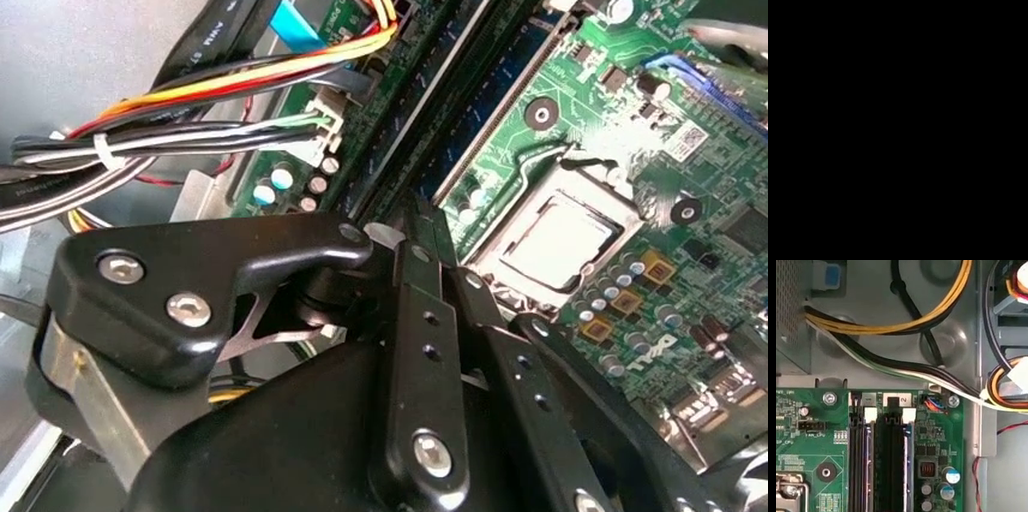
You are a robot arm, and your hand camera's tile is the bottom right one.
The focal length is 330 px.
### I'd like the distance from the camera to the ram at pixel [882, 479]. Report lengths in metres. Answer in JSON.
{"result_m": 0.172}

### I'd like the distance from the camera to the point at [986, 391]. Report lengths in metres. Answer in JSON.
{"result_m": 0.181}

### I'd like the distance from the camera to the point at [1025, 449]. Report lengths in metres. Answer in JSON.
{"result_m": 0.214}

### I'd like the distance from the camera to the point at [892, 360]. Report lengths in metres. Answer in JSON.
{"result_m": 0.191}

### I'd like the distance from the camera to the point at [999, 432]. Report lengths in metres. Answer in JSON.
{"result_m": 0.211}

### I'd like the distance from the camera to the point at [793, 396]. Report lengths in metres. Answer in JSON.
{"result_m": 0.184}

